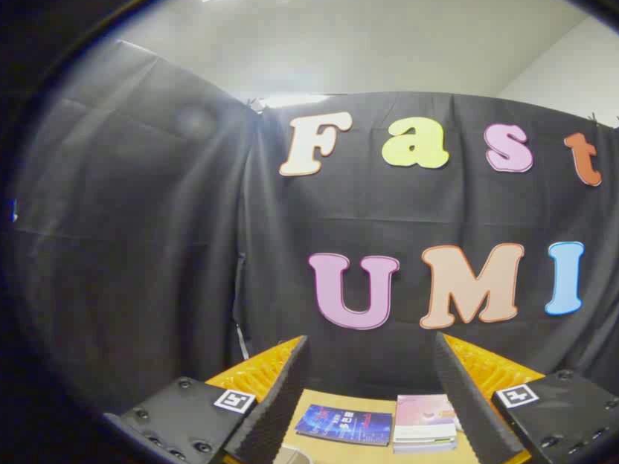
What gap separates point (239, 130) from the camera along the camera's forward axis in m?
1.064

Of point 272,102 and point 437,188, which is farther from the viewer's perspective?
point 272,102

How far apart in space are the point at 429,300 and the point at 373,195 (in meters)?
0.458

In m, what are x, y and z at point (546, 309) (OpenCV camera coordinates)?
(0.782, 0.308, 0.491)

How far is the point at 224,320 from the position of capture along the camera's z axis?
0.883 m

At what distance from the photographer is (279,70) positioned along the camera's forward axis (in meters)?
1.266

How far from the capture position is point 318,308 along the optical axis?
2.785ft

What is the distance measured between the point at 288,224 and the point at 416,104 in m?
0.795

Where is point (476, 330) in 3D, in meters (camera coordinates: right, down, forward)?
(0.526, 0.378, 0.598)

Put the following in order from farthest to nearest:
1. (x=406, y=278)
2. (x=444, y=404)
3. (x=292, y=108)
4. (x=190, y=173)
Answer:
(x=292, y=108)
(x=190, y=173)
(x=406, y=278)
(x=444, y=404)

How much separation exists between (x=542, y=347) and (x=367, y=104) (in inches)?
53.60

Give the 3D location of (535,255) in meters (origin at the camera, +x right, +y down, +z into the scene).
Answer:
(0.738, 0.083, 0.550)

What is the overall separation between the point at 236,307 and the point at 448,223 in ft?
2.935

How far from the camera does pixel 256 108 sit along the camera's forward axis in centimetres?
122.5

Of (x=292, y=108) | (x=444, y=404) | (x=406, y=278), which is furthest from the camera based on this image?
(x=292, y=108)

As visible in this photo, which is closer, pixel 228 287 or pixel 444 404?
pixel 444 404

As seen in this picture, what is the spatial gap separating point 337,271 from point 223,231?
496 mm

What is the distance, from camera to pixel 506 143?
65.2 cm

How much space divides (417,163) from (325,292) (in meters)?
0.634

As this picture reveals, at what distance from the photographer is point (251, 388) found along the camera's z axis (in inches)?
3.25

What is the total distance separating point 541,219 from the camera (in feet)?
1.822

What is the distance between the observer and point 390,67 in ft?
4.099

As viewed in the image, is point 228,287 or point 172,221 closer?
point 172,221
